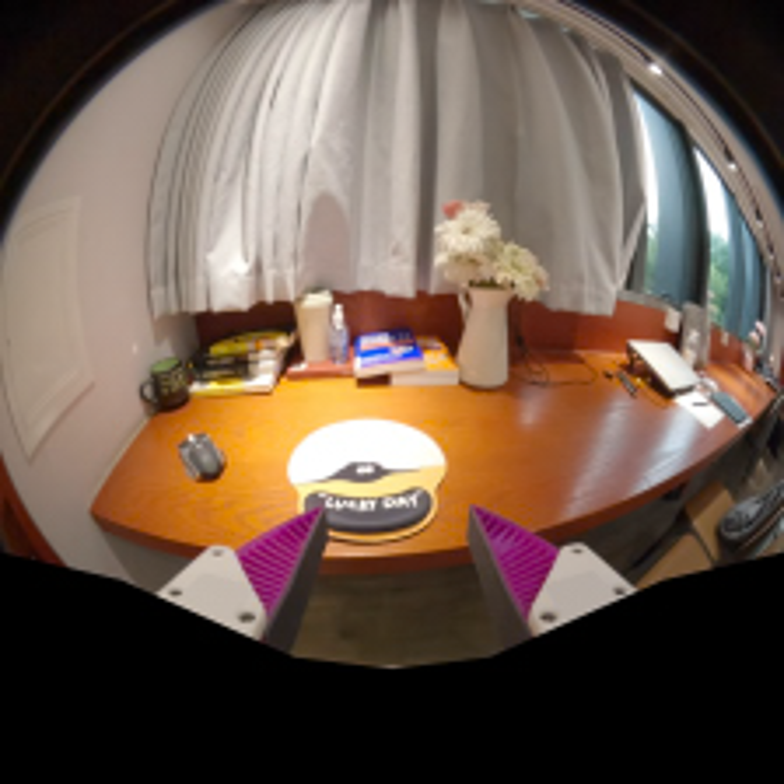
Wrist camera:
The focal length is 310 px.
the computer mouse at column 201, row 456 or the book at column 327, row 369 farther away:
The book.
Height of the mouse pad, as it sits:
21 millimeters.
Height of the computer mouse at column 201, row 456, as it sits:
39 millimeters.
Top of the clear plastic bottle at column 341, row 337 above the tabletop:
154 millimeters.
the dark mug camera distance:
526 millimeters.
